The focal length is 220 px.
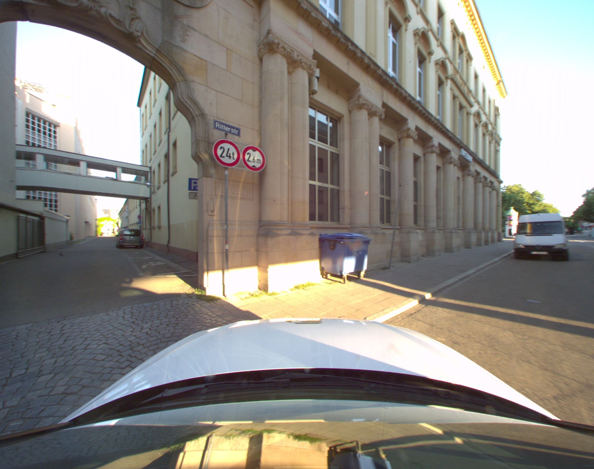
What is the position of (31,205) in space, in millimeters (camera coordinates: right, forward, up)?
(-17512, 14457, 1787)

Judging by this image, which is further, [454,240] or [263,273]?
[454,240]

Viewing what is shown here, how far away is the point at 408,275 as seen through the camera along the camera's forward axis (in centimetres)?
731

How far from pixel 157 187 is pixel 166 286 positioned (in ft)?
46.5

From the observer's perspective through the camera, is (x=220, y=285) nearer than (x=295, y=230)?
Yes

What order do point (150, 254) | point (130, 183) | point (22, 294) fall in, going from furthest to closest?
point (130, 183) → point (150, 254) → point (22, 294)

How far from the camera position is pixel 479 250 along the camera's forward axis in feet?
50.5

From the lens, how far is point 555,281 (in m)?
6.58

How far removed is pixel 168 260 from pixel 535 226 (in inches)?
786

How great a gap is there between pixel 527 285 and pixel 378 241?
417 cm

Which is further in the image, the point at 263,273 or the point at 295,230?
the point at 295,230

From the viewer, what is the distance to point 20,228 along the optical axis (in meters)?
10.4

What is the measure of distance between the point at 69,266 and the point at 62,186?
12.2 m

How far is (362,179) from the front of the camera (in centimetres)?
776

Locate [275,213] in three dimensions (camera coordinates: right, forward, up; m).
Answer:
(-0.63, 5.33, 0.46)

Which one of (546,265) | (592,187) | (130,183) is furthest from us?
(592,187)

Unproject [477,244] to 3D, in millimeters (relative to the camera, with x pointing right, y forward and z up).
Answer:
(14021, 17662, -840)

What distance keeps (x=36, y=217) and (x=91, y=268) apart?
9.66 metres

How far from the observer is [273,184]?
5.36 meters

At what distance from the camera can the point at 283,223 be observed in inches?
214

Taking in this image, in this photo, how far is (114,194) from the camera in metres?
18.1

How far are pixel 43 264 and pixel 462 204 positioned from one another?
2447 cm

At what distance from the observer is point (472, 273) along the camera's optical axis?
8.11 meters
